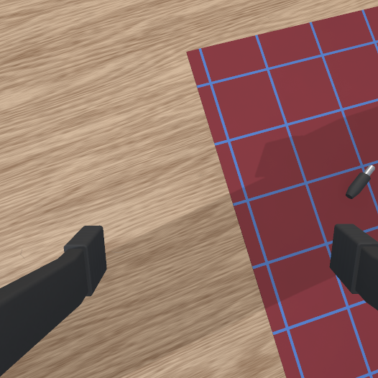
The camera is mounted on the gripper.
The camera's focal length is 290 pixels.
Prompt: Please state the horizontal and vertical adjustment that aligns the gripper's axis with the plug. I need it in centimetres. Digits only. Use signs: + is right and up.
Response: [12.3, 0.6]

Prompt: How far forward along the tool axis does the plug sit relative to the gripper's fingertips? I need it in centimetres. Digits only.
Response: 10.2

